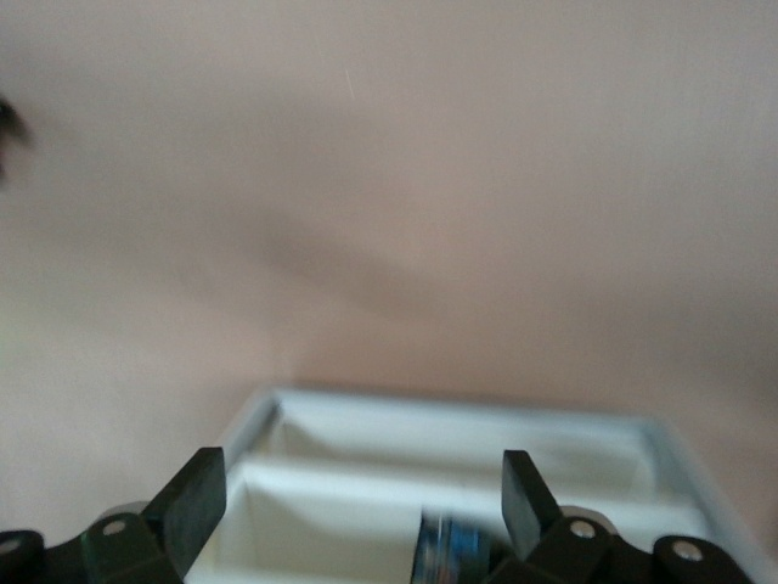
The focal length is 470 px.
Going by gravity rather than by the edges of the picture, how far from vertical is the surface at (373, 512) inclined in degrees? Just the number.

86

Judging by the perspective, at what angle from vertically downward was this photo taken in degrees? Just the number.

23

